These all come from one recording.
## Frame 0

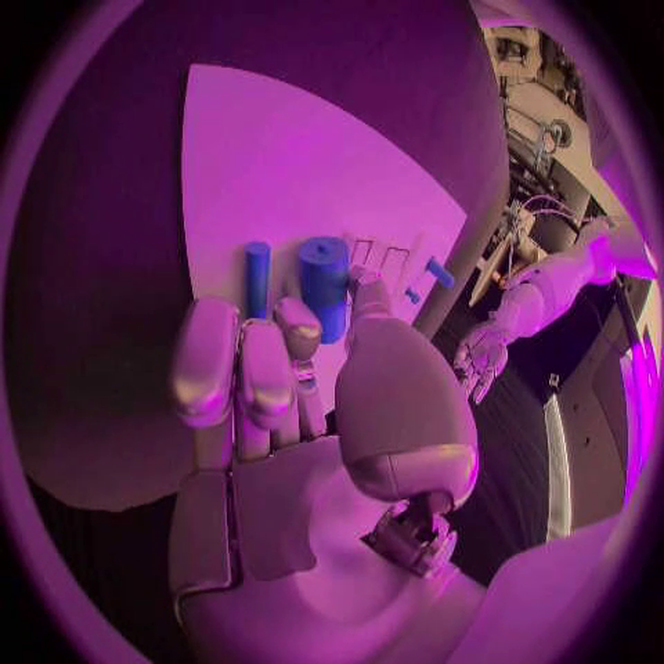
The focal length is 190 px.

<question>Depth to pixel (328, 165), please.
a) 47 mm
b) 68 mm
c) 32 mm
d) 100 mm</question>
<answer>d)</answer>
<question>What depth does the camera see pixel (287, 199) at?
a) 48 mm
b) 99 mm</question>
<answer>b)</answer>
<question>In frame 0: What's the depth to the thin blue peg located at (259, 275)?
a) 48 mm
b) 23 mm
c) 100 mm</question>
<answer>c)</answer>
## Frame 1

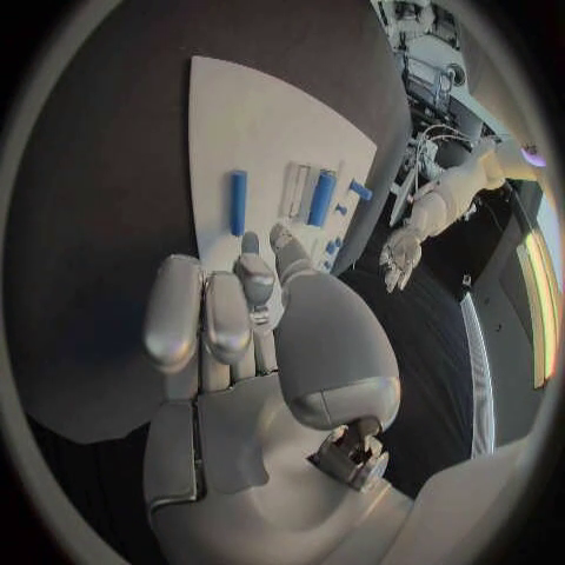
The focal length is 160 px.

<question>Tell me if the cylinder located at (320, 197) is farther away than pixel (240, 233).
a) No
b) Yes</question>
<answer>b)</answer>
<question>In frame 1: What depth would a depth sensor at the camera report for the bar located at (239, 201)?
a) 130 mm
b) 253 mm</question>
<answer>a)</answer>
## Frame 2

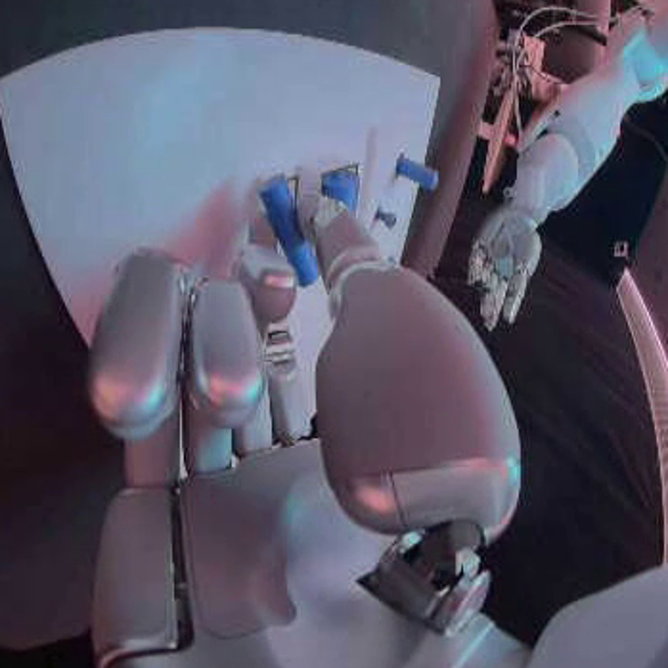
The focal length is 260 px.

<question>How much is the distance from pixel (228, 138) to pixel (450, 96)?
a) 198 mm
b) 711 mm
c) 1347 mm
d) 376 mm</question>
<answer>d)</answer>
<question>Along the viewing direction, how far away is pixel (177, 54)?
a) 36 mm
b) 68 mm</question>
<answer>b)</answer>
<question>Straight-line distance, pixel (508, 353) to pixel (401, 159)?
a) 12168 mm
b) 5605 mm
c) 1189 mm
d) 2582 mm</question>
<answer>c)</answer>
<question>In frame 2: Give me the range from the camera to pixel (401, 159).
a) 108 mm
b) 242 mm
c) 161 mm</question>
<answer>b)</answer>
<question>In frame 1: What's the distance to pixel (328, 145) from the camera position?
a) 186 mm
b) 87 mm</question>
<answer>a)</answer>
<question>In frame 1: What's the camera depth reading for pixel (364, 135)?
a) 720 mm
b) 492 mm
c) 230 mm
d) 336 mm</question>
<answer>c)</answer>
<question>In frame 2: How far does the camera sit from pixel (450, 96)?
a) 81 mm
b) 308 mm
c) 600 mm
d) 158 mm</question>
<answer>b)</answer>
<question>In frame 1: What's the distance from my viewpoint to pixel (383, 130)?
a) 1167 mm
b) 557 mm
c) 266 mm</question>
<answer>c)</answer>
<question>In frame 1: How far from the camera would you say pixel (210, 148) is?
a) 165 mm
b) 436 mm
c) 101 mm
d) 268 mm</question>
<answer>c)</answer>
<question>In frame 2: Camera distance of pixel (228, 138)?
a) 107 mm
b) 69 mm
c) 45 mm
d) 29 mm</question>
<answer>a)</answer>
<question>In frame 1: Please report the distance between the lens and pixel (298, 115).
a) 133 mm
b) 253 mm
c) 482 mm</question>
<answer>a)</answer>
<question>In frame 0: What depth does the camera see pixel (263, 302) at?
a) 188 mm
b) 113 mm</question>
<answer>b)</answer>
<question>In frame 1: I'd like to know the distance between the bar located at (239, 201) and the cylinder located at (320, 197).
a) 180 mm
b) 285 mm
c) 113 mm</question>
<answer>c)</answer>
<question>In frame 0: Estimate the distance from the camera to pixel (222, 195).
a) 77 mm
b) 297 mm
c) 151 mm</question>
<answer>a)</answer>
